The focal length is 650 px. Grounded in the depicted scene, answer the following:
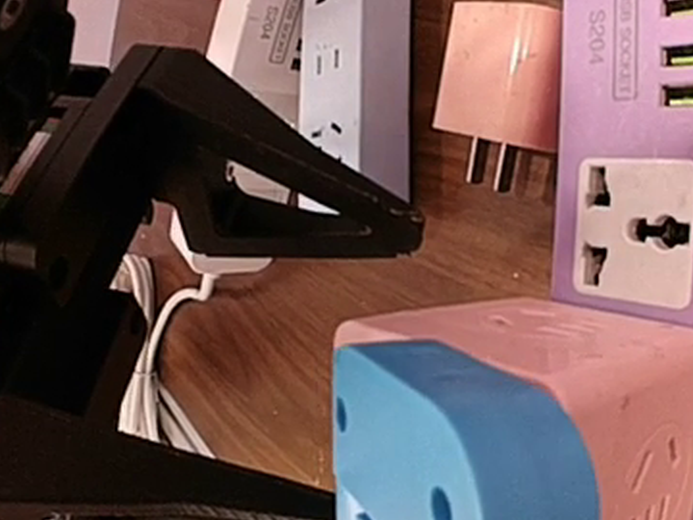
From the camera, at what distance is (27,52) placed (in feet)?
0.33

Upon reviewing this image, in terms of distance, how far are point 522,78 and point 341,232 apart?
6.7 cm

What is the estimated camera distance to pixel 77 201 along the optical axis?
0.14m

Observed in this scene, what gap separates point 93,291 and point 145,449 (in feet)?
0.21

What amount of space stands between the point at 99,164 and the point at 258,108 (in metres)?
0.04

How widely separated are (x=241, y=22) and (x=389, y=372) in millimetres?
227

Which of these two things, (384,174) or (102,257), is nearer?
(102,257)

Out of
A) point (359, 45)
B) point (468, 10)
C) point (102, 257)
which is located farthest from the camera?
point (359, 45)

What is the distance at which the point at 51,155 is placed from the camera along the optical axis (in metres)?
0.14

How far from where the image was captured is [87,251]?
0.479 ft

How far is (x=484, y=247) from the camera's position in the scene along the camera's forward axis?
22.3cm

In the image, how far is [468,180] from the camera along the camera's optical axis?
0.21 metres

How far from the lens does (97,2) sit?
2.169 ft

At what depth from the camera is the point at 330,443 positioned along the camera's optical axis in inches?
12.23

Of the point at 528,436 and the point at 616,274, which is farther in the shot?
the point at 616,274

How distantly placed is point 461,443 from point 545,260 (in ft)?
0.46

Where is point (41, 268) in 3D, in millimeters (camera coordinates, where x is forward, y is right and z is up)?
(129, -65, -1)

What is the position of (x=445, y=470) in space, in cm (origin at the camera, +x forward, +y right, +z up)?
(7.3, 1.1, -2.5)

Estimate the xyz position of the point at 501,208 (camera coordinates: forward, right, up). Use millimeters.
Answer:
(216, 52, 17)

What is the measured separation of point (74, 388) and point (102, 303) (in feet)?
0.08

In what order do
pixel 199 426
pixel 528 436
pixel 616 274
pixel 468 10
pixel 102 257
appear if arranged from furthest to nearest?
pixel 199 426
pixel 468 10
pixel 102 257
pixel 616 274
pixel 528 436

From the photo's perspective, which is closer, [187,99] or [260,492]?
[260,492]

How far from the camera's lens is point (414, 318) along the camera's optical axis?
12.9cm
